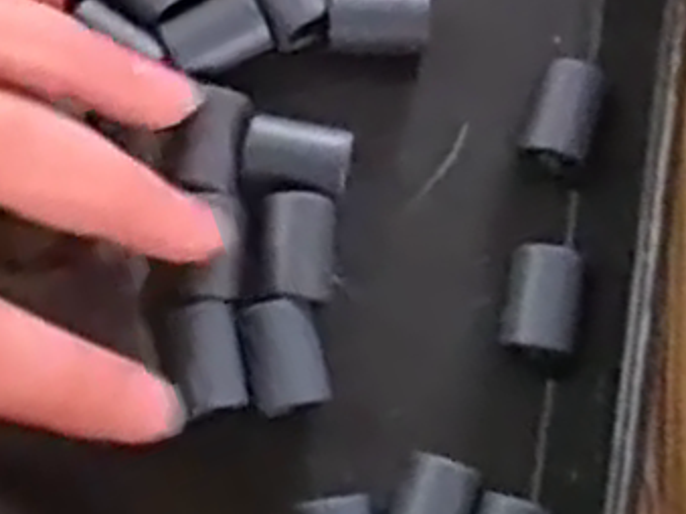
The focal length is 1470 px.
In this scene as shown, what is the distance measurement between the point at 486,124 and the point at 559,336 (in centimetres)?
4.7

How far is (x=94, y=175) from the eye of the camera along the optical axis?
24.3cm

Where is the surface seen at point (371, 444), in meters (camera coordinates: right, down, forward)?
(0.005, 0.035, 0.279)

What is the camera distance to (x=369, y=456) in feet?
0.92

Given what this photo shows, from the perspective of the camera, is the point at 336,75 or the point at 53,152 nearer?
the point at 53,152

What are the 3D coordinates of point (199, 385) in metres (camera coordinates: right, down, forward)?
(-0.026, 0.023, 0.266)

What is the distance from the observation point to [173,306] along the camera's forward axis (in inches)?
10.54

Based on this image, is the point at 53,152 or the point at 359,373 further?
the point at 359,373

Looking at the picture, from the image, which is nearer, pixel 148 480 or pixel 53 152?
pixel 53 152

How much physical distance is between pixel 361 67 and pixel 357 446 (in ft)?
0.25

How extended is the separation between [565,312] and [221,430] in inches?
2.68

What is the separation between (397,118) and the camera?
0.29 metres

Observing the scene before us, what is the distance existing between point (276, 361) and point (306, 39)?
2.60 inches

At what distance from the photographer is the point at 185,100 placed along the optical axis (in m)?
0.27

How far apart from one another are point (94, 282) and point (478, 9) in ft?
0.32

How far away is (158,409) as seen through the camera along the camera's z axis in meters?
0.26

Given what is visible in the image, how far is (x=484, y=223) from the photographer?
28.7 cm

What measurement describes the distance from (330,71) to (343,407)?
0.07 m

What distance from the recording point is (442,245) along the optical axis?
0.939 ft

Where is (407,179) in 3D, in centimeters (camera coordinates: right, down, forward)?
(1.3, -1.5, 28.8)

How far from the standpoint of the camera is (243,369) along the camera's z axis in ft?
0.88
